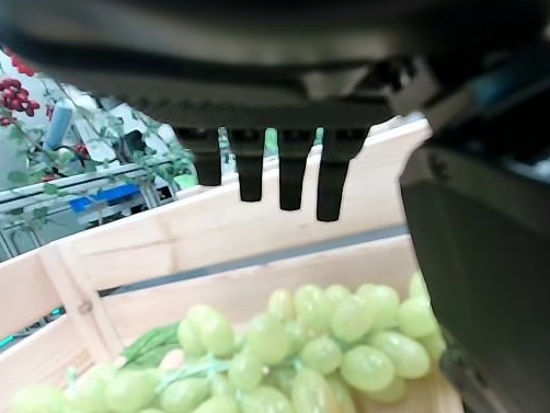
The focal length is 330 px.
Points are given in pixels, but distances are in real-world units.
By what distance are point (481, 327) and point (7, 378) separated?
354mm

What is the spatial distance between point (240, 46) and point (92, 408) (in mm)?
157

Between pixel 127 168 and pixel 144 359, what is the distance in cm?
97.9

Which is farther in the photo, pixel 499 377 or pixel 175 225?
pixel 175 225

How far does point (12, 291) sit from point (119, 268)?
9.4 centimetres

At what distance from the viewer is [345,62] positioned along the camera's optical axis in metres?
0.054

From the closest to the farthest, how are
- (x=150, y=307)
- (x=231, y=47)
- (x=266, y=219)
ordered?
(x=231, y=47) → (x=266, y=219) → (x=150, y=307)

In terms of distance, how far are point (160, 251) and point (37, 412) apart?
16.9cm

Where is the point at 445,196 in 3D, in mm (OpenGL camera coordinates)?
(31, 2, -62)

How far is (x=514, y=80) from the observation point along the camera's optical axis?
5.3 centimetres

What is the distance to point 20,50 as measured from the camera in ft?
0.176

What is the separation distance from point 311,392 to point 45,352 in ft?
0.971

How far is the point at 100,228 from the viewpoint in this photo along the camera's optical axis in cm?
32.4

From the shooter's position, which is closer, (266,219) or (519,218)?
(519,218)

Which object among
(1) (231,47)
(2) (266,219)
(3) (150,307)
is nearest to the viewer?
(1) (231,47)

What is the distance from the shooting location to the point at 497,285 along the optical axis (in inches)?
2.38

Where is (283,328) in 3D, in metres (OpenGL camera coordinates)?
(0.004, -0.057, -0.152)

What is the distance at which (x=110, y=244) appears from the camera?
0.322 m

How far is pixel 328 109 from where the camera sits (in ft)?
0.214

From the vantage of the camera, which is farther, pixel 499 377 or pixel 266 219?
pixel 266 219

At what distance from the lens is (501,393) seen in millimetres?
68

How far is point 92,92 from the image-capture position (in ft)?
0.206

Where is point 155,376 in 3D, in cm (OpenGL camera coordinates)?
(-5.4, -7.7, -14.6)
